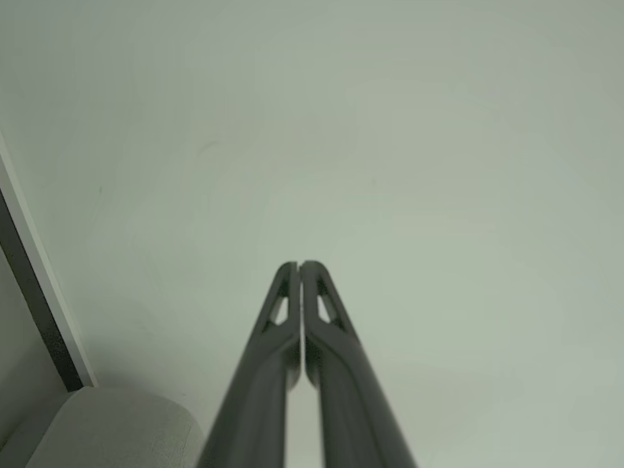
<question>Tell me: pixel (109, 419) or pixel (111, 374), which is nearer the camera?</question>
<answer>Pixel (109, 419)</answer>
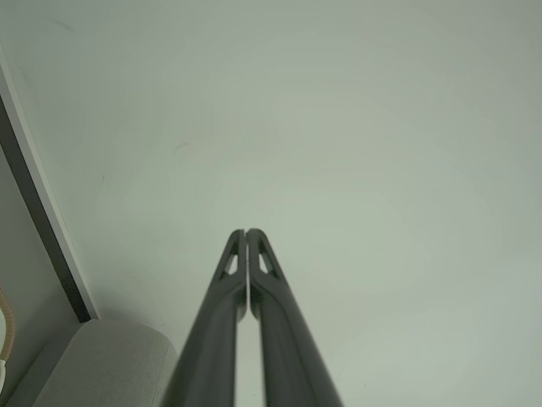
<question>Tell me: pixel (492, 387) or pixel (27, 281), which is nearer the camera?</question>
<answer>Pixel (27, 281)</answer>
